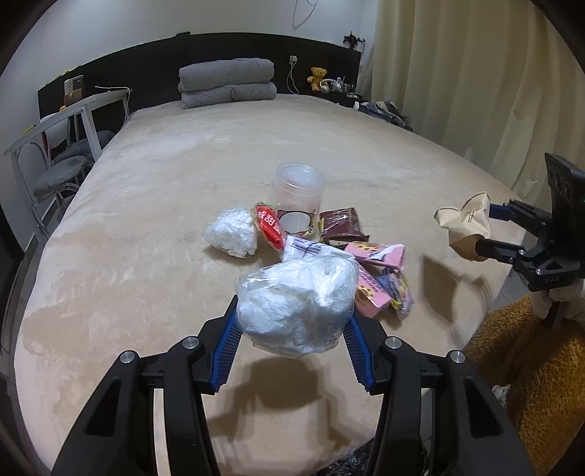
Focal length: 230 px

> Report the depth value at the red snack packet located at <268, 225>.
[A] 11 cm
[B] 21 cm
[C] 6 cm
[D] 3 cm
[B]
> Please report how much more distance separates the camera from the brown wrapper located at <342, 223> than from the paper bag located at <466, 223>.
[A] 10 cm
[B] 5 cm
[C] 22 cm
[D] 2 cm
[A]
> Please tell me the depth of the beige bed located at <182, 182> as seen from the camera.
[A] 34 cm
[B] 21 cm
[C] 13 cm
[A]
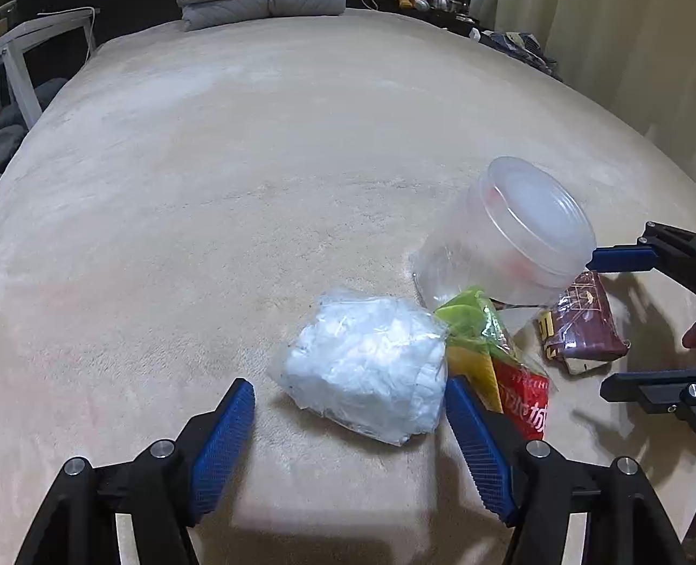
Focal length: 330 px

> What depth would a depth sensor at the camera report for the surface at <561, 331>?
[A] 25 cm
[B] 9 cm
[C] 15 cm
[C]
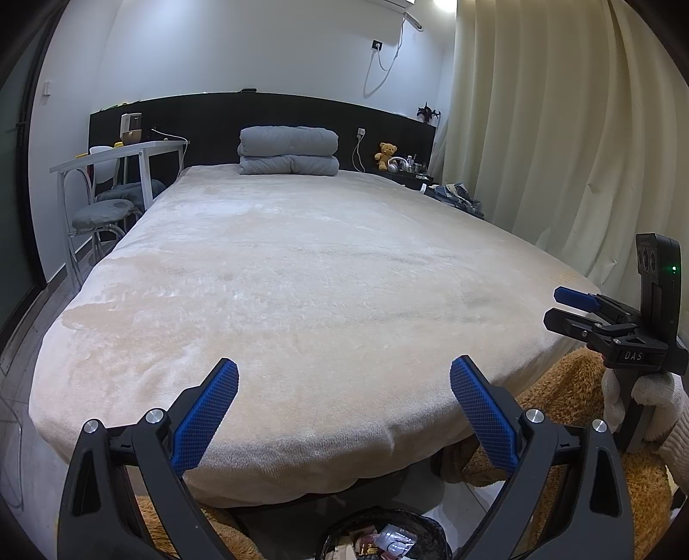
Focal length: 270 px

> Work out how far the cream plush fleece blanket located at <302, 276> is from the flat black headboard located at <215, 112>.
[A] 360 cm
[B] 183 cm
[B]
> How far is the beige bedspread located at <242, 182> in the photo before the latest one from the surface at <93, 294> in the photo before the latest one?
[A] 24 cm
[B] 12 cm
[B]
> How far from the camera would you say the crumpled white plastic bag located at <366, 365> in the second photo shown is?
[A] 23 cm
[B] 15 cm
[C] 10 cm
[C]
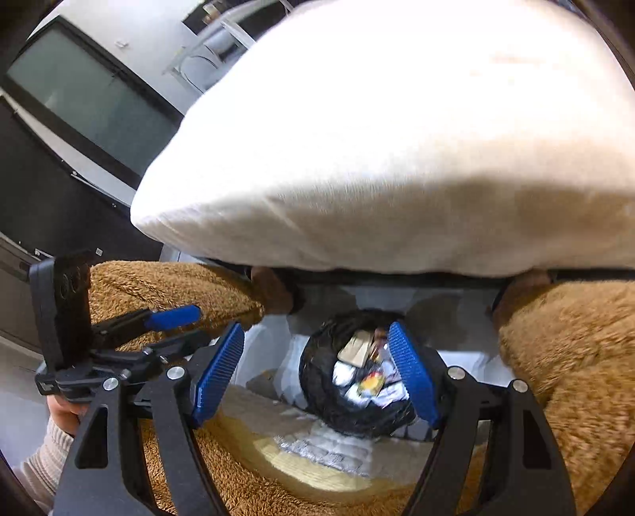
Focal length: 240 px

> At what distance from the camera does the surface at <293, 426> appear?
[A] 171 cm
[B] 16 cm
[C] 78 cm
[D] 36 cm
[D]
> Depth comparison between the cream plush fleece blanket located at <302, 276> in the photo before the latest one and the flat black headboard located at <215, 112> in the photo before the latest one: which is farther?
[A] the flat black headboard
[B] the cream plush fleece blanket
[A]
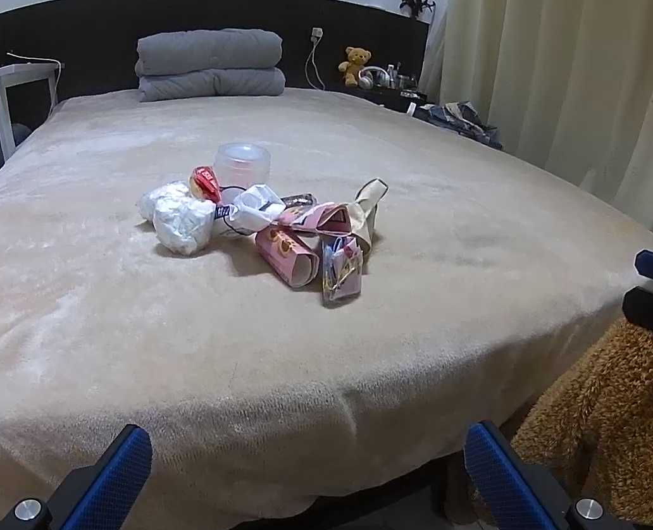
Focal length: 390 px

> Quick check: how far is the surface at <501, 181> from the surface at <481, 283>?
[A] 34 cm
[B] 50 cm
[B]
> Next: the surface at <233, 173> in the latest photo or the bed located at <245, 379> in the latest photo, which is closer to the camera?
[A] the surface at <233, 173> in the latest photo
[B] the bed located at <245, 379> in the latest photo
[B]
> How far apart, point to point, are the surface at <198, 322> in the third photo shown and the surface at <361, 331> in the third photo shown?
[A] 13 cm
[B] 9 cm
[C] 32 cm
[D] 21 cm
[D]
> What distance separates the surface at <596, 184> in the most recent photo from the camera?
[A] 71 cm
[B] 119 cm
[B]
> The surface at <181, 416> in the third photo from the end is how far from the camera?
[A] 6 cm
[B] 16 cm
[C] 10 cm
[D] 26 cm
[A]
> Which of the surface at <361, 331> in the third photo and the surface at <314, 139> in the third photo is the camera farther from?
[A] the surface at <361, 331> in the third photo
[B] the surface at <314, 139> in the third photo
[B]
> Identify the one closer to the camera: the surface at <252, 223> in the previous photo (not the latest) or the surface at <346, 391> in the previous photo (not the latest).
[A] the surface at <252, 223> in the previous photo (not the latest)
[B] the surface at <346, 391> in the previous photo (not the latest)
[A]
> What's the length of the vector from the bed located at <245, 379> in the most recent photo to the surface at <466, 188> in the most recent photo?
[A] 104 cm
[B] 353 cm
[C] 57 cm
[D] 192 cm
[C]
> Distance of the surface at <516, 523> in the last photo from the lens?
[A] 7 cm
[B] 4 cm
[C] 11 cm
[A]
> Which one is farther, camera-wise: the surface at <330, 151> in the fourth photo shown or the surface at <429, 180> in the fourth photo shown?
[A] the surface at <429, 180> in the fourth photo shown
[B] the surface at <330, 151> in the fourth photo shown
[B]
